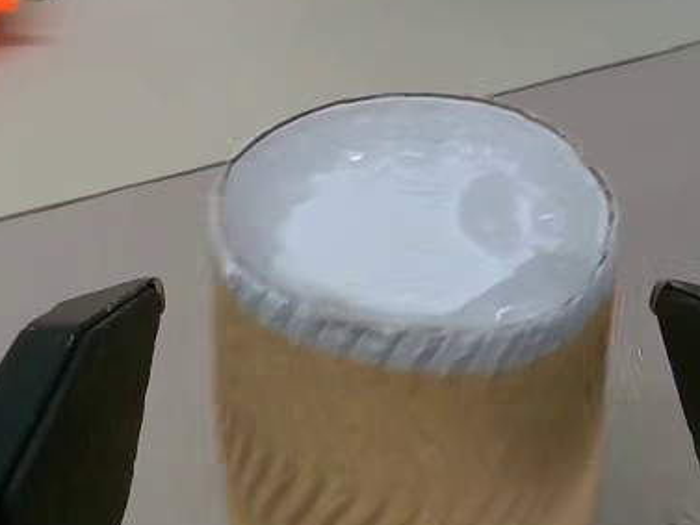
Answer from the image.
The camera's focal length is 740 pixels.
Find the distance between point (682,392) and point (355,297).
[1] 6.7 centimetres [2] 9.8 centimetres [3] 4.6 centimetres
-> [3] 4.6 centimetres
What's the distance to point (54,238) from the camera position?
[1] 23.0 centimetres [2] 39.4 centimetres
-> [1] 23.0 centimetres
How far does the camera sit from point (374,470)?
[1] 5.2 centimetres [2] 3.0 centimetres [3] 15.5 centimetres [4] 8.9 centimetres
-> [4] 8.9 centimetres
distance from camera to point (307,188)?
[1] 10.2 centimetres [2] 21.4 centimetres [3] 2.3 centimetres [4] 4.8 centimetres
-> [1] 10.2 centimetres
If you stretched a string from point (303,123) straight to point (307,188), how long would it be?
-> 1.3 centimetres
